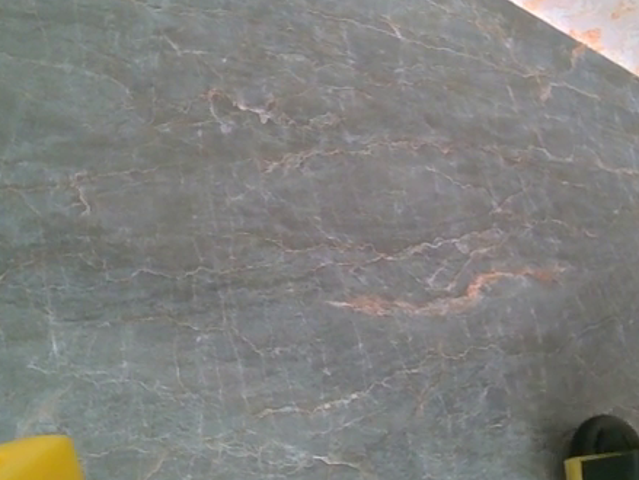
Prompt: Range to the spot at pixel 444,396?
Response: ~31 cm

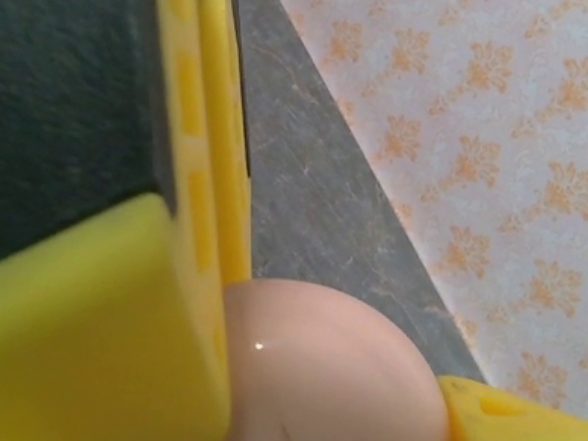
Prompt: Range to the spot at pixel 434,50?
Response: ~62 cm

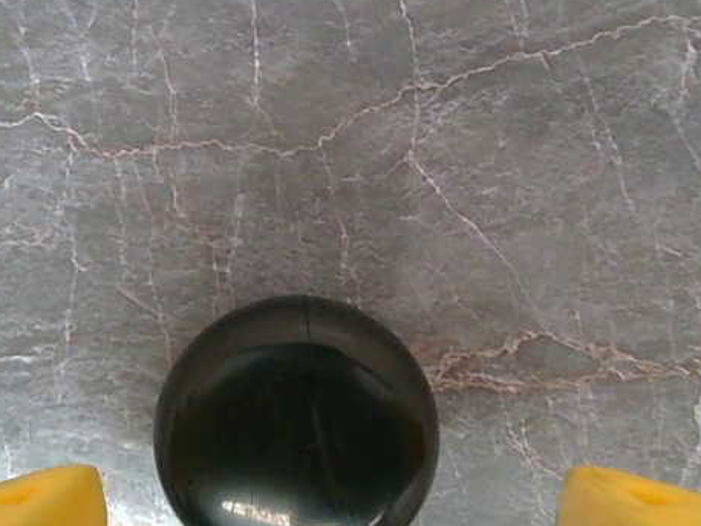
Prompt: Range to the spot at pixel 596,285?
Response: ~12 cm

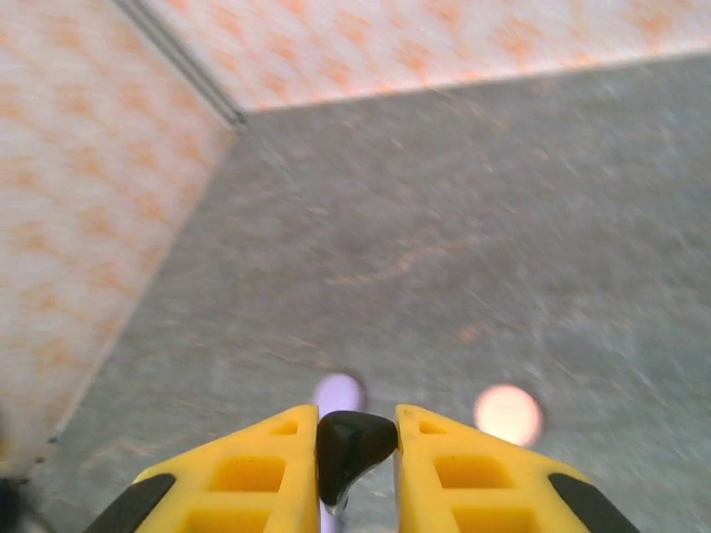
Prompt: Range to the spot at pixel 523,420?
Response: ~33 cm

